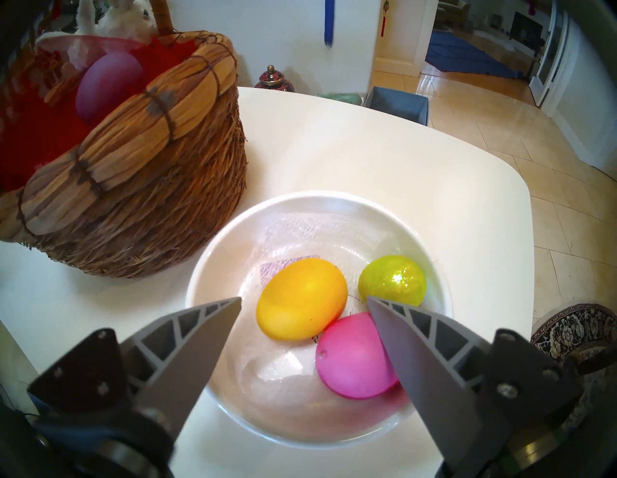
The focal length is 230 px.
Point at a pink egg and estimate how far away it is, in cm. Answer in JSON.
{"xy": [352, 362], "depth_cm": 10.1}
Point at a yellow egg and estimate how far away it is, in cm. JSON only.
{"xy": [305, 296], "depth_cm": 12.0}
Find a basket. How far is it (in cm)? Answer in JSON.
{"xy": [129, 203], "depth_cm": 11.4}
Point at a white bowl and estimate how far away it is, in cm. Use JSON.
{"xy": [339, 228], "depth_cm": 16.5}
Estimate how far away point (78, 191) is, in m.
0.086
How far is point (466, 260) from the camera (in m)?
0.183
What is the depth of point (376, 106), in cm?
137.5
